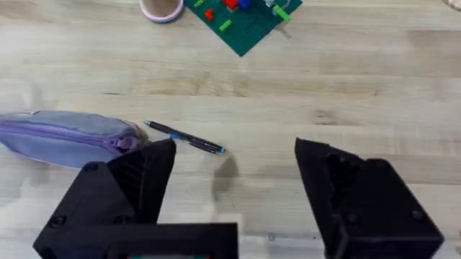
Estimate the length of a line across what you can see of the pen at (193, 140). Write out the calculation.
Actual size ≈ 14.4 cm
Endpoints: (143, 121), (223, 152)
Size in the image = √((223 − 143)² + (152 − 121)²) = 86 px
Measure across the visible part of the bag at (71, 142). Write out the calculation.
Actual size ≈ 8.5 cm
Endpoints: (69, 166), (75, 112)
Size in the image = √((75 − 69)² + (166 − 112)²) = 54 px
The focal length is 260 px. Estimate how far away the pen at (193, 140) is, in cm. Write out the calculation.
Depth = focal length × actual size / size in the image = 260 × 14.4 / 86 = 43.5 cm
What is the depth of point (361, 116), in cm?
44.3
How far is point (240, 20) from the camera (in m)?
0.482
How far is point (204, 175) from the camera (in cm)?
42.8
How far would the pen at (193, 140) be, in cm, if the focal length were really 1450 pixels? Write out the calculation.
Depth = focal length × actual size / size in the image = 1450 × 14.4 / 86 = 242.8 cm
